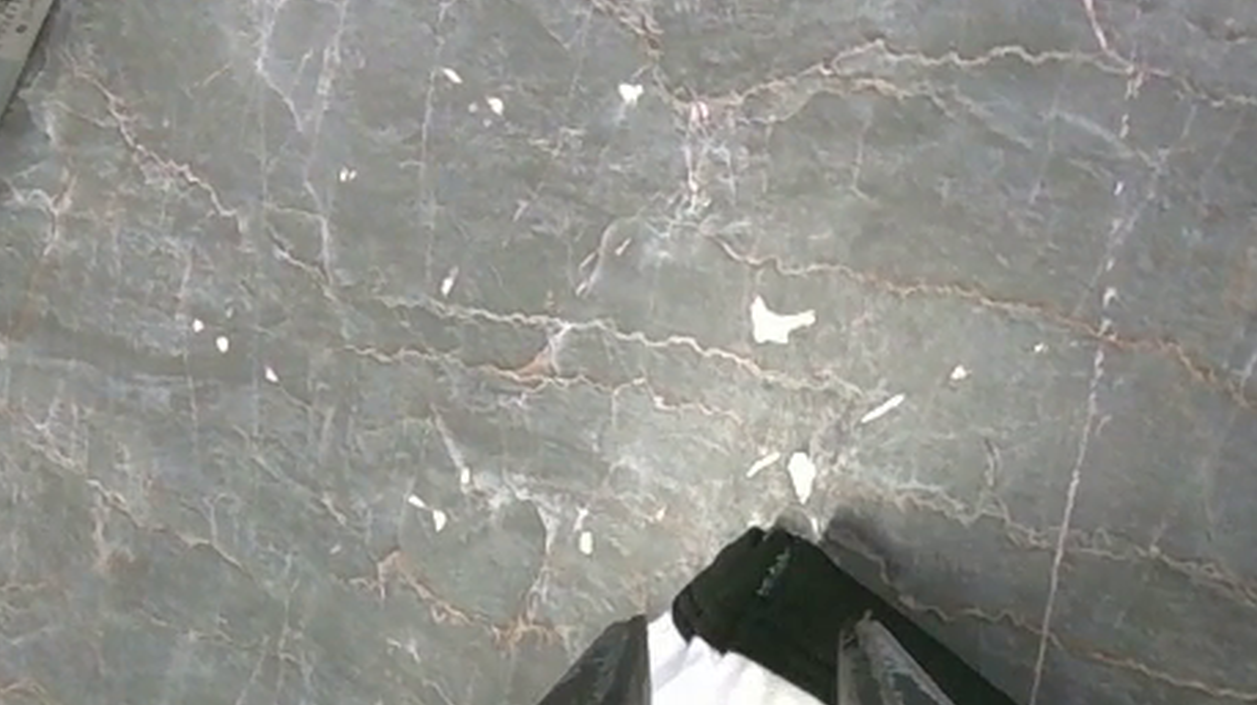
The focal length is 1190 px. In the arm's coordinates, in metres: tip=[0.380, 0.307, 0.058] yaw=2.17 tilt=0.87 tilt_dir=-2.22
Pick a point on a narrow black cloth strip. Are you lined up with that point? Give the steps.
Narrow black cloth strip: pixel (780, 599)
Spot straight below the gripper: (847, 594)
Offset right in the picture: about -0.011 m
Offset up in the picture: about -0.001 m
Picture right, in the arm's axes = (cos(yaw), sin(yaw)) = (cos(2.17), sin(2.17)) = (-0.564, 0.826)
Picture up, in the arm's axes = (-sin(yaw), cos(yaw)) = (-0.826, -0.564)
Move = offset right * picture right + offset up * picture up = -0.011 * (-0.564, 0.826) + (-0.001) * (-0.826, -0.564) = (0.007, -0.009) m
New position = tip + move = (0.380, 0.307) + (0.007, -0.009) = (0.387, 0.298) m
Length of the move = sqrt(0.007^2 + (-0.009)^2) = 0.011 m
Lined up (within 0.02 m)? 0.011 < 0.02, so yes
